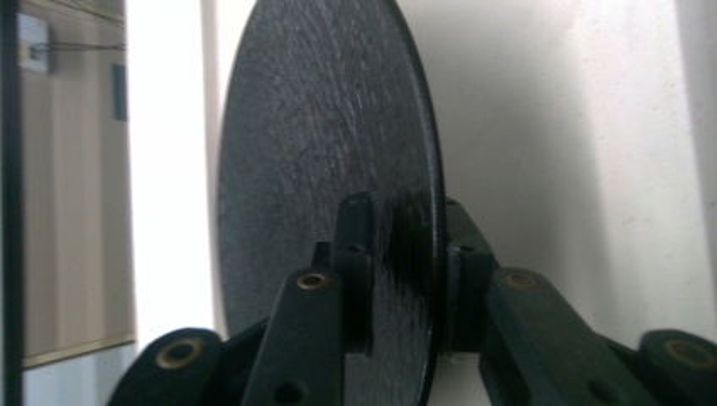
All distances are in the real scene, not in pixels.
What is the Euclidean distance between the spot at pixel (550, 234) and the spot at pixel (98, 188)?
Looks like 151.6 centimeters.
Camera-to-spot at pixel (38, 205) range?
Its depth is about 115.6 centimeters.
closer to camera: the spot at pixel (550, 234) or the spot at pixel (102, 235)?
The spot at pixel (550, 234), by the look of it.
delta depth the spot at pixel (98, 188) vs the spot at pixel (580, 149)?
About 116.8 centimeters.
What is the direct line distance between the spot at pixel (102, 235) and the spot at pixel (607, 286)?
They're about 150.6 centimeters apart.
